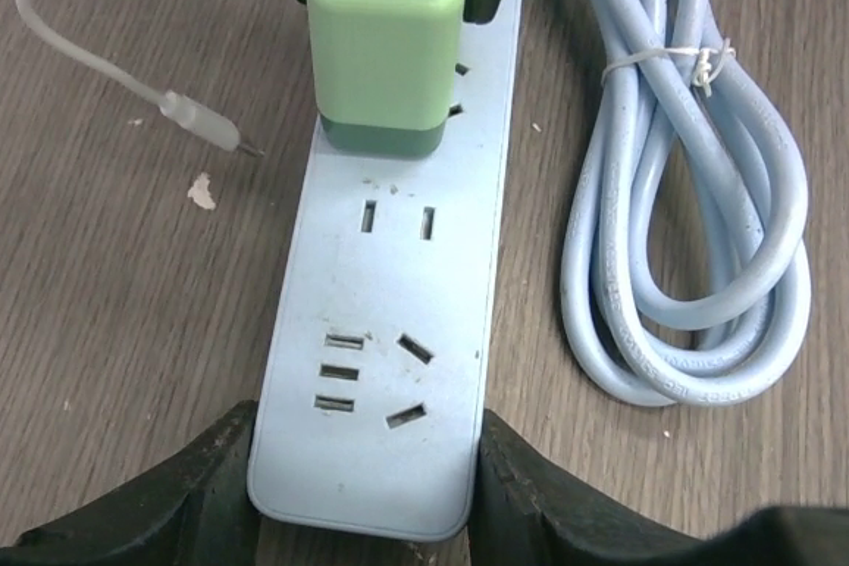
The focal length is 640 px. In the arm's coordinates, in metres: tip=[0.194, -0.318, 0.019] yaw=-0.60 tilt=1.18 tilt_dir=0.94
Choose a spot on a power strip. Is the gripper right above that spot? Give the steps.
Power strip: at (384, 303)
Going straight down, the gripper lands at: (360, 419)
Gap right in the picture ≈ 0.003 m
Gap up in the picture ≈ 0.019 m
Picture right, in the arm's axes = (cos(yaw), sin(yaw)) = (cos(-0.60), sin(-0.60)) = (0.825, -0.565)
Picture up, in the arm's axes = (-sin(yaw), cos(yaw)) = (0.565, 0.825)
Move = gap right × picture right + gap up × picture up = 0.003 × (0.825, -0.565) + 0.019 × (0.565, 0.825) = (0.013, 0.014) m
Target = tip + move = (0.194, -0.318) + (0.013, 0.014) = (0.207, -0.304) m
Length of the move = √(0.013² + 0.014²) = 0.019 m
Lined up (within 0.02 m)? 0.019 < 0.02, so yes
